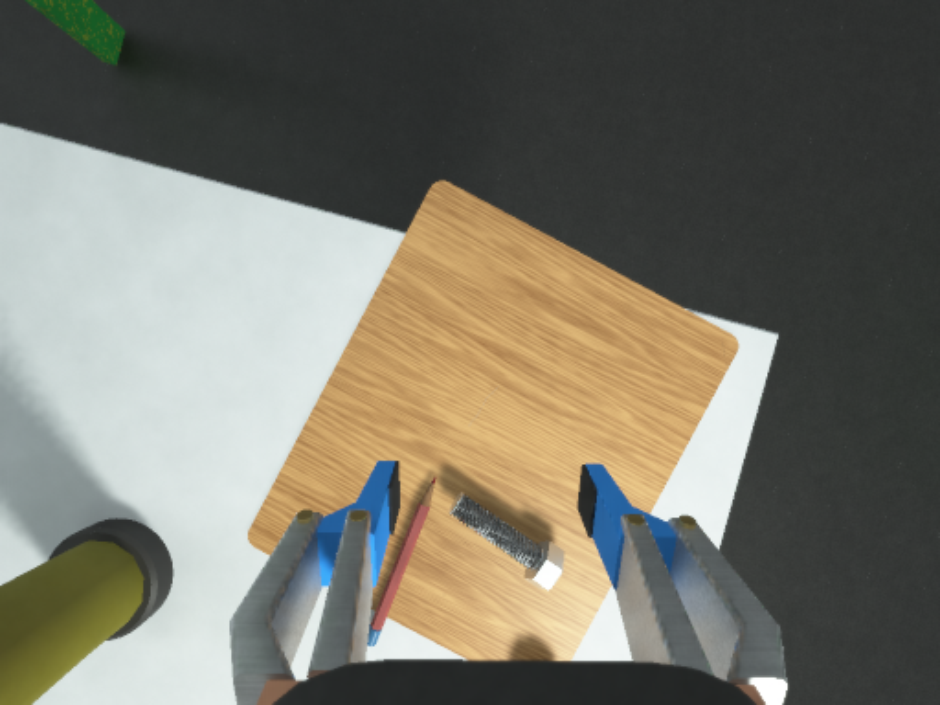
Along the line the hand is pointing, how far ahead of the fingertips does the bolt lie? 13.4 cm forward.
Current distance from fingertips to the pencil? I'd put it at 23.2 cm.
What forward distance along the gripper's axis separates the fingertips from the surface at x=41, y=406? 19.0 cm from the fingertips.
